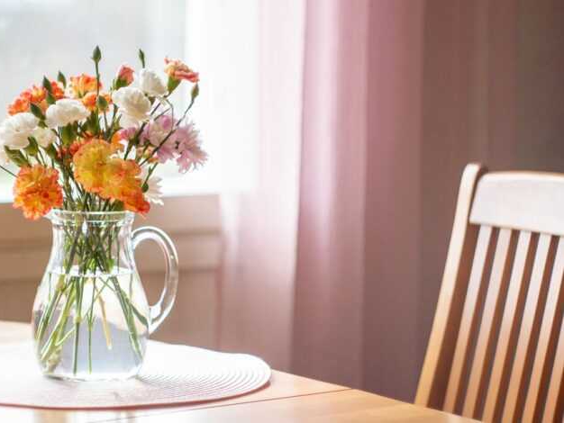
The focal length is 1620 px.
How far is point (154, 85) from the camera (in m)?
1.653
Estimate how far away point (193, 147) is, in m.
1.676
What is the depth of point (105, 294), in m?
1.672
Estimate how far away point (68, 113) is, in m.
1.622
